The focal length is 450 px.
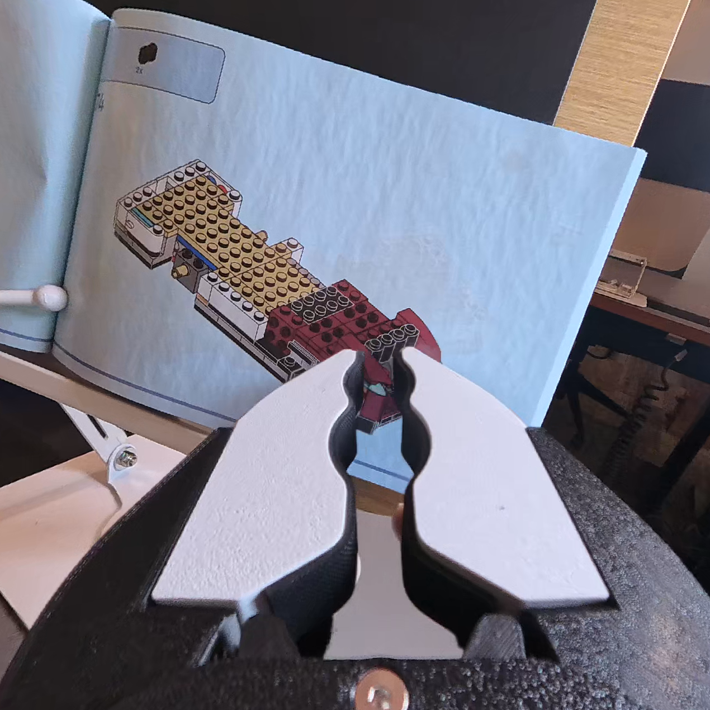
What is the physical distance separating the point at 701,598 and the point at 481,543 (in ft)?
0.101

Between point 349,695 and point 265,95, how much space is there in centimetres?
16.1

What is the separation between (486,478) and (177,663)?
0.055 meters

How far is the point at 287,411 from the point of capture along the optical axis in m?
0.101

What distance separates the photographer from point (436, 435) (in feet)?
0.300

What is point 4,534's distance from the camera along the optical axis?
0.947 ft

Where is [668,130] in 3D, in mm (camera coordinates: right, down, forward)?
(750, -528, 1066)

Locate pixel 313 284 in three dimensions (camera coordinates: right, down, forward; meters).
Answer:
(-0.013, -0.023, 0.153)

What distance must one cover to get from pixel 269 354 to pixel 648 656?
13.0 cm

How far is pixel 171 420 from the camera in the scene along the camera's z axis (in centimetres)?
16.8

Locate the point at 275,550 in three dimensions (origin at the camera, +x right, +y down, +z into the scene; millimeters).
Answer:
(-12, 31, 69)

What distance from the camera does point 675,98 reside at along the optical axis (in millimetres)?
1026

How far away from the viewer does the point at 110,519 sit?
0.302 m

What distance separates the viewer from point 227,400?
0.527 feet

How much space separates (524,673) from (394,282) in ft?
0.385

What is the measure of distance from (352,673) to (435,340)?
11.0 cm

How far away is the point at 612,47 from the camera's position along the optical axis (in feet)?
0.447

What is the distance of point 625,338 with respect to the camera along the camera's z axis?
1.280m
